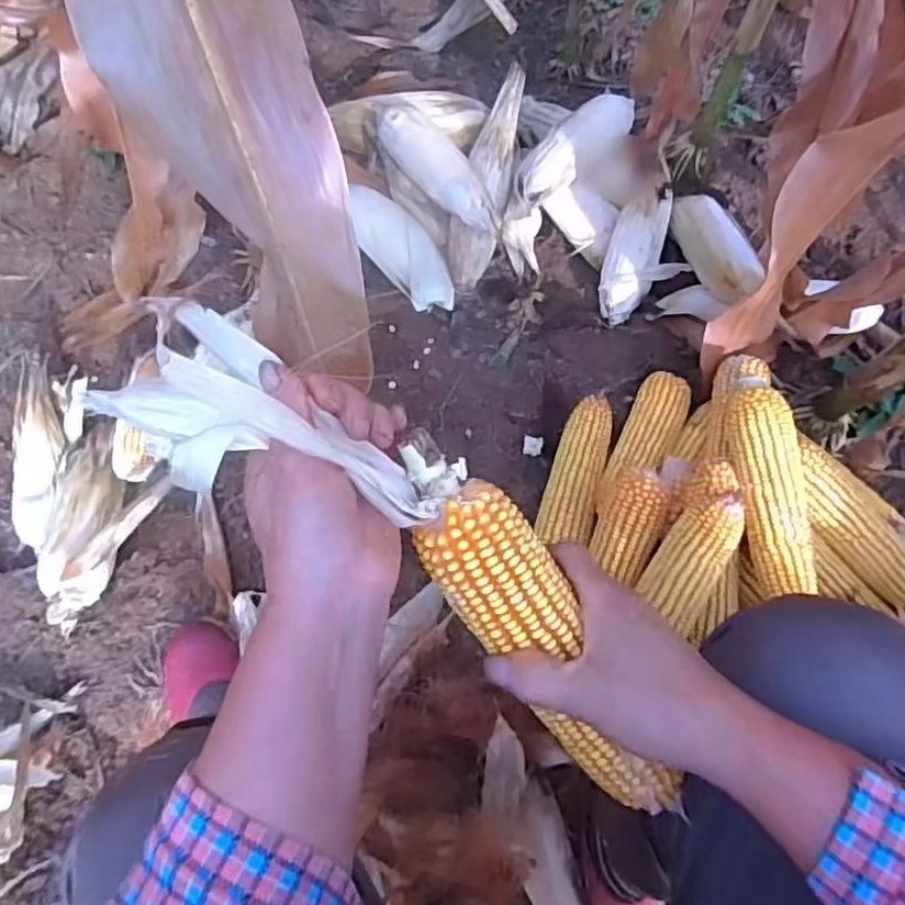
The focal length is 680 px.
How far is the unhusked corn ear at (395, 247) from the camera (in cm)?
91.8
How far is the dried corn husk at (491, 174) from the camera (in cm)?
93.8
